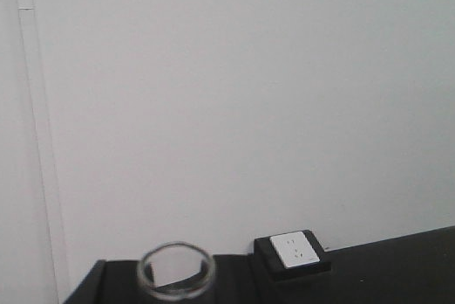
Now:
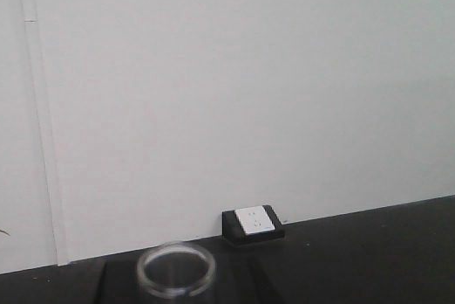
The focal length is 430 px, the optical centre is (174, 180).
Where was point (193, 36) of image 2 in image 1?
[224, 29]
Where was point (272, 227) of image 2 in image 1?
[316, 258]
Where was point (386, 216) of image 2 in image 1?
[444, 241]
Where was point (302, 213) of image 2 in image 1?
[346, 238]
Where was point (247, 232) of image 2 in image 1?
[286, 265]
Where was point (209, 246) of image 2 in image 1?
hidden
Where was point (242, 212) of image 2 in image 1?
[279, 240]
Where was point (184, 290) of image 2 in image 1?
moved
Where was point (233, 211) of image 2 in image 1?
[267, 239]
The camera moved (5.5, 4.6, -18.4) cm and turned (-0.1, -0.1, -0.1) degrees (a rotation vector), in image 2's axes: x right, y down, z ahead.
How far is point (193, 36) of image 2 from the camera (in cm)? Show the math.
Match in image 1: (224, 29)
Lens distortion: small
Corrected for the turn = (224, 29) rotated by (0.1, 0.1, 0.1) degrees = (225, 28)
Disparity in x = 225 - 193 = 32 px
Pixels from centre = 225 - 174 = 51 px
Depth = (focal length × move right - pixels from centre × move ahead) / disparity = (430 × 5.5 - 51 × (-18.4)) / 32 = (2365 - (-938.4)) / 32 = 3303.4 / 32 = 103.2 cm
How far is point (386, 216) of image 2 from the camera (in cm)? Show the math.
Match in image 1: (444, 241)
Lens distortion: small
Corrected for the turn = (444, 241) rotated by (0.1, 0.1, 0.1) degrees = (445, 241)
Disparity in x = 445 - 386 = 59 px
Pixels from centre = 445 - 174 = 271 px
Depth = (focal length × move right - pixels from centre × move ahead) / disparity = (430 × 5.5 - 271 × (-18.4)) / 59 = (2365 - (-4986.4)) / 59 = 7351.4 / 59 = 124.6 cm
